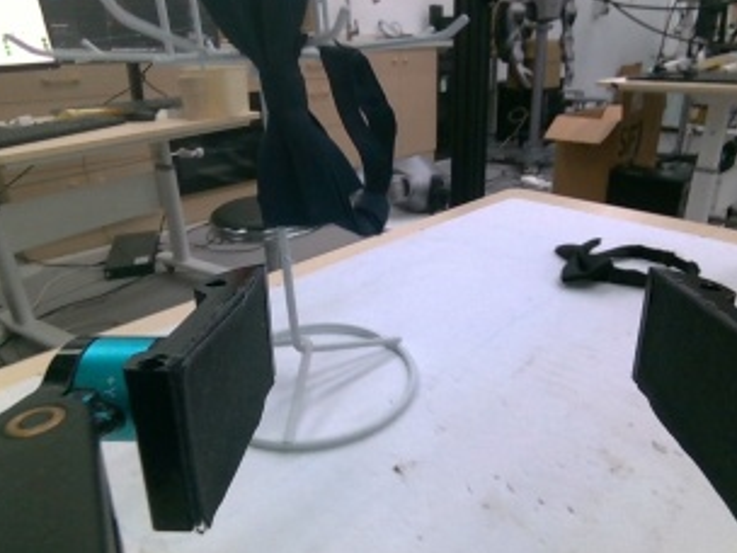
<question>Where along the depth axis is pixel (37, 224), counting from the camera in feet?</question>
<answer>5.5 ft</answer>
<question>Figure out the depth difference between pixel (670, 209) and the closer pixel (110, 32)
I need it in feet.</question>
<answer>1.1 ft</answer>
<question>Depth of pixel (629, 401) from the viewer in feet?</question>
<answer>1.0 ft</answer>
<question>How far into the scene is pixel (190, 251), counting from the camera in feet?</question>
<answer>7.8 ft</answer>
